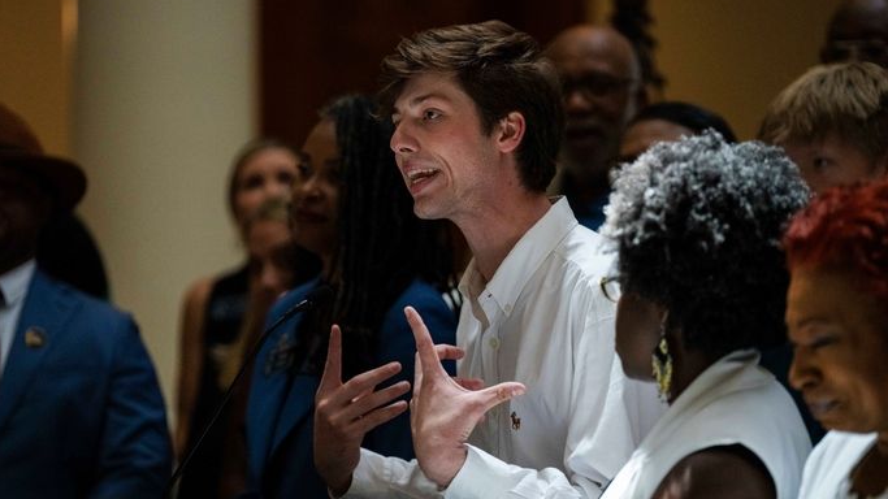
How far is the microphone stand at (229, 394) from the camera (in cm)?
602.9
